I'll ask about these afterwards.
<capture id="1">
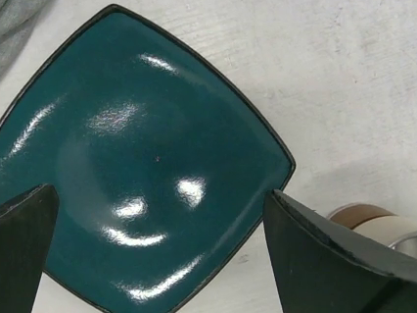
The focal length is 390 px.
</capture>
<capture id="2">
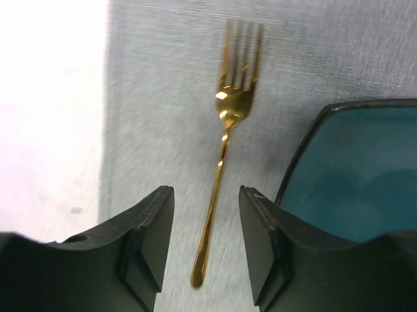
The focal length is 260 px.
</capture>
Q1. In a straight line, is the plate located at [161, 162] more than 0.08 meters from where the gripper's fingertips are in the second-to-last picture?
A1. Yes.

